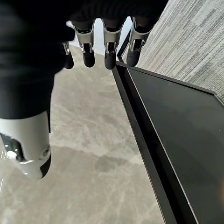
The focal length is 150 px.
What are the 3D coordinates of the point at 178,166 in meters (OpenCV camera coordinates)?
(0.085, 0.072, 0.196)

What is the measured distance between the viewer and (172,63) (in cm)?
97.9

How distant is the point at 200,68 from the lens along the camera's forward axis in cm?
82.9

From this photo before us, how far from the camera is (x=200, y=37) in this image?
84.4 cm

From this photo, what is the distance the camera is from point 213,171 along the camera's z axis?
0.22 m

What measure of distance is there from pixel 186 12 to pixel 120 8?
109.1 cm

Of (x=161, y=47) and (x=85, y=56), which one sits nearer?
(x=85, y=56)

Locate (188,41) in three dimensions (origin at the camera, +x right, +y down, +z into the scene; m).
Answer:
(0.434, -0.401, 0.900)

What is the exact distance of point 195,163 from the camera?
0.712ft

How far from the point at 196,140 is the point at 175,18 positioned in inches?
39.02

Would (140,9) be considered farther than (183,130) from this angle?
No

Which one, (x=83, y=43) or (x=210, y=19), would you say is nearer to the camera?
(x=83, y=43)

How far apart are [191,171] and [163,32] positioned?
42.55 inches

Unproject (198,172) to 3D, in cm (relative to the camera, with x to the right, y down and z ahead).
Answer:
(11.7, 8.3, 20.7)

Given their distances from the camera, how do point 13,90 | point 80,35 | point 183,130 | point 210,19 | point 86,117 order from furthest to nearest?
point 210,19, point 183,130, point 86,117, point 80,35, point 13,90

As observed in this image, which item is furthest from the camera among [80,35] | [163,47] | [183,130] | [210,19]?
[163,47]

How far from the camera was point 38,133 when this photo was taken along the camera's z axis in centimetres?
7.6

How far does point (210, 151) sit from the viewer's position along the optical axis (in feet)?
0.84

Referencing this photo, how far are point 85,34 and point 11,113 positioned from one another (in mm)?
107

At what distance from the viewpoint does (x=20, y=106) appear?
5.8cm

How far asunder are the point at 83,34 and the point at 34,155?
0.11 metres

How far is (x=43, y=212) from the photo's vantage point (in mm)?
96

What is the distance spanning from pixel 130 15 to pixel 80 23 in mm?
47
